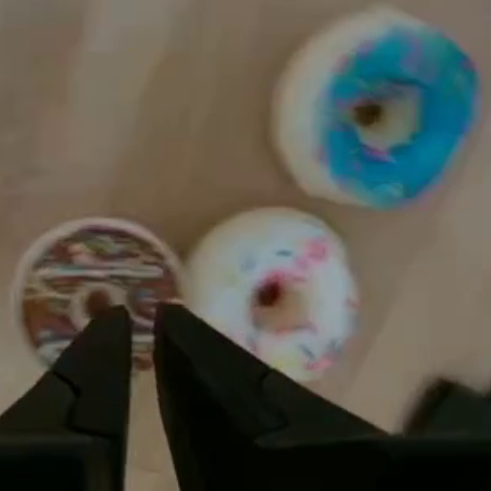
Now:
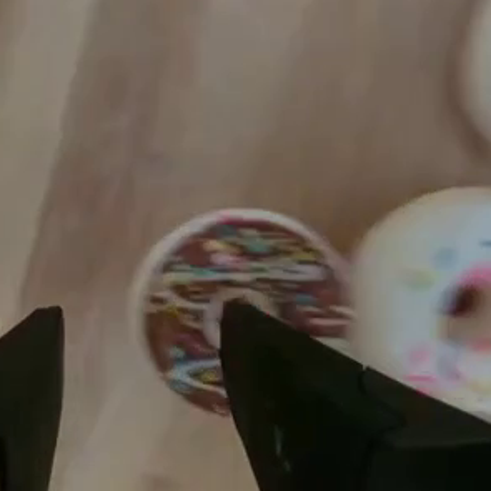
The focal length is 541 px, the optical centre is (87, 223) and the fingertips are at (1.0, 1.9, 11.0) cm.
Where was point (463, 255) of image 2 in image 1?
[264, 261]
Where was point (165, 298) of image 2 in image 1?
[36, 289]
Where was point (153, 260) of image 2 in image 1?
[30, 258]
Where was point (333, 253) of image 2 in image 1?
[173, 256]
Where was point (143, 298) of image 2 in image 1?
[20, 289]
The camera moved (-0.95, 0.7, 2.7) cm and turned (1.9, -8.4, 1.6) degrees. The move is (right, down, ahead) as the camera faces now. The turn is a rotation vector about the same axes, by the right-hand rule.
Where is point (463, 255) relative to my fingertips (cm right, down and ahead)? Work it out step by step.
In image 1: (264, 261)
Lens distortion: small
Without the rotation = (264, 261) rotated by (-1.9, 8.4, -1.6) degrees = (359, 276)
Disparity in x = 359 − 463 = -104 px
Pixels from centre = 359 − 87 = 272 px
Depth = (focal length × move right − pixels from centre × move ahead) / disparity = (541 × (-0.95) − 272 × 2.7) / (-104) = (-513.95 − 734.4) / (-104) = -1248.35 / (-104) = 12.0 cm
Right of the camera ≈ 8.5 cm
Down from the camera ≈ 0.7 cm
From the fingertips = (right, down, depth) − fingertips = (8.5, 0.7, 12.0) − (1.0, 1.9, 11.0) = (7.5, -1.2, 1.0) cm
Would the fingertips close on that exact spot? no
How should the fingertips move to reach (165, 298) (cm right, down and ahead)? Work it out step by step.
In image 1: (36, 289)
Lens distortion: small
Without the rotation = (36, 289) rotated by (-1.9, 8.4, -1.6) degrees = (118, 307)
Disparity in x = 118 − 165 = -47 px
Pixels from centre = 118 − 87 = 31 px
Depth = (focal length × move right − pixels from centre × move ahead) / disparity = (541 × (-0.95) − 31 × 2.7) / (-47) = (-513.95 − 83.7) / (-47) = -597.65 / (-47) = 12.7 cm
Right of the camera = (x − centre x) × depth / focal length = (165 − 87) × 12.7 / 541 = 1.8 cm
Down from the camera = (y − centre y) × depth / focal length = (298 − 223) × 12.7 / 541 = 1.8 cm
From the fingertips = (right, down, depth) − fingertips = (1.8, 1.8, 12.7) − (1.0, 1.9, 11.0) = (0.8, -0.1, 1.7) cm
Would the fingertips close on that exact spot? no
